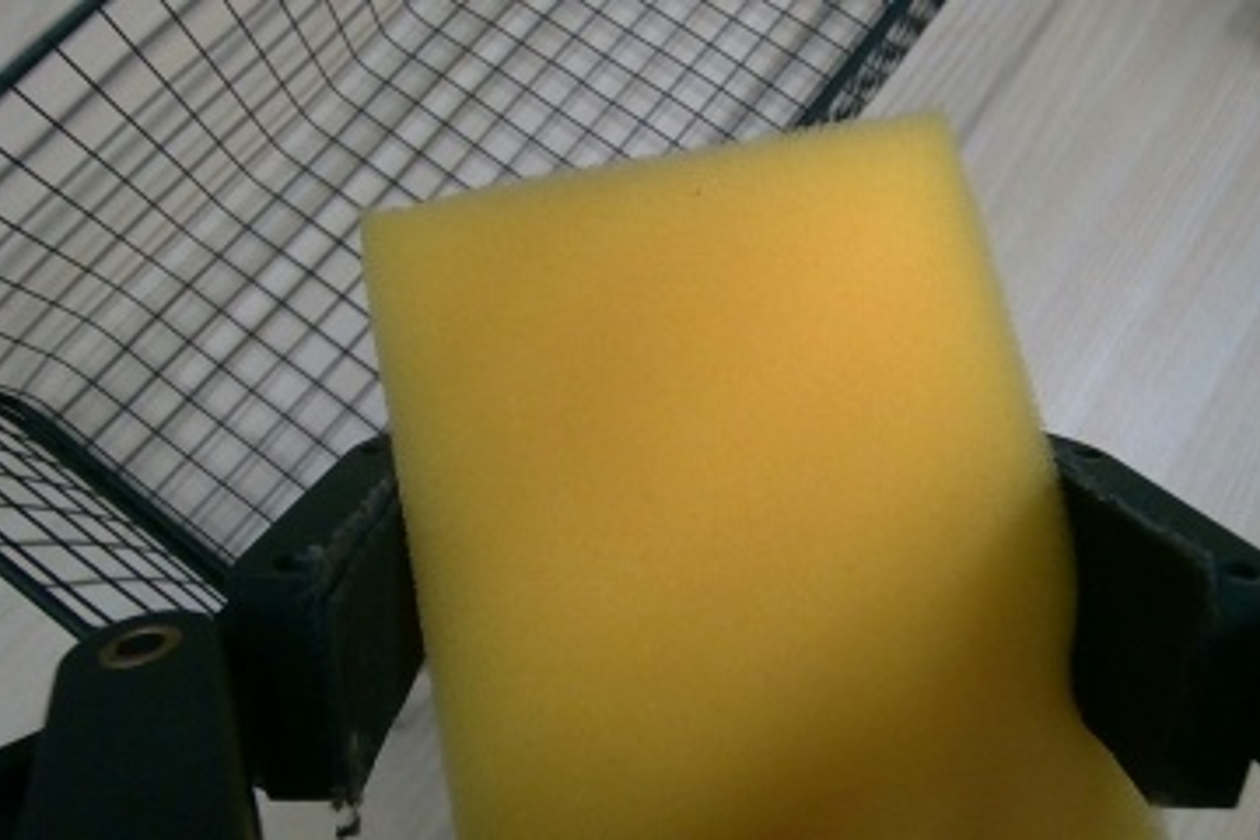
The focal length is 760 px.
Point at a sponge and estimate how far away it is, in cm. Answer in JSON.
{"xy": [733, 509], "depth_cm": 7.7}
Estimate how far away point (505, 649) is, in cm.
7.5
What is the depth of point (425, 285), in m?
0.080
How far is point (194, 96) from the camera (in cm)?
24.8
